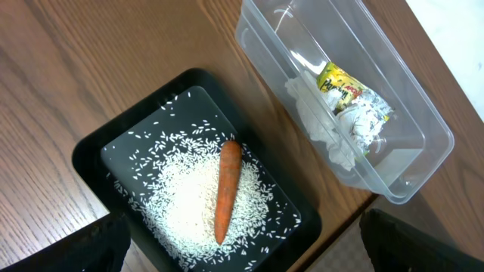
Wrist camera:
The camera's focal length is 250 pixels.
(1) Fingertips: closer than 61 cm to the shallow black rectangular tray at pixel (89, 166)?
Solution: Yep
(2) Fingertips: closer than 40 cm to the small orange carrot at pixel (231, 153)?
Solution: Yep
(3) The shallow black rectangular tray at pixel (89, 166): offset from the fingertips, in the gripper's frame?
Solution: Left by 18.1 cm; down by 8.6 cm; forward by 17.1 cm
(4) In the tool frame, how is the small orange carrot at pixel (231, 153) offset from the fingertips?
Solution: Left by 1.5 cm; down by 8.4 cm; forward by 19.9 cm
